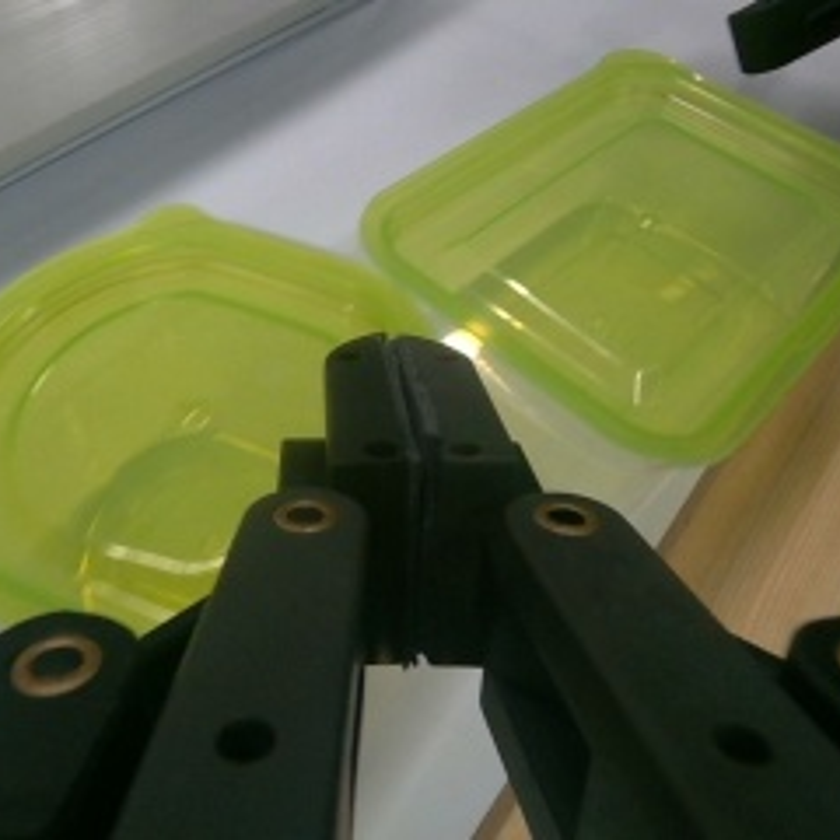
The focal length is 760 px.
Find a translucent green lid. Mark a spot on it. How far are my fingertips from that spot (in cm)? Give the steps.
Where the fingertips would meet: at (407, 433), depth ≈ 11.2 cm
Translucent green lid: at (652, 236), depth ≈ 28.9 cm
Forward = object depth - fingertip depth = 28.9 - 11.2 = 17.7 cm
Right of the fingertips ≈ 10.9 cm
Down from the fingertips ≈ -7.2 cm
Distance = √(forward² + right² + down²) = √(17.7² + 10.9² + (-7.2)²) = 22.0 cm
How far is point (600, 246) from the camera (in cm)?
28.3
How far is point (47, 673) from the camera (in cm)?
6.2
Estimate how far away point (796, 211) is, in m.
0.307
